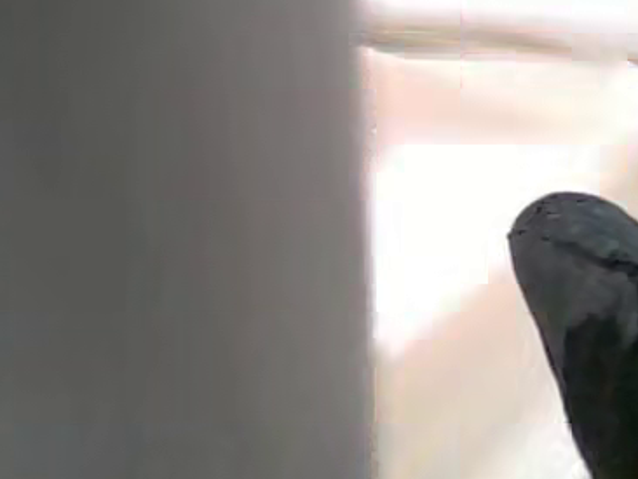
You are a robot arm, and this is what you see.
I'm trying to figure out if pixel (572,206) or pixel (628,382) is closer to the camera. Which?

pixel (628,382)

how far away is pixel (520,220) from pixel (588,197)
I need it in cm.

around 0.9 cm

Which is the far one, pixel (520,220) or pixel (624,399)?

pixel (520,220)

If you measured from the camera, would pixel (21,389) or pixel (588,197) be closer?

pixel (21,389)

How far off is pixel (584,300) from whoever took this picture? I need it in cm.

around 6.8 cm

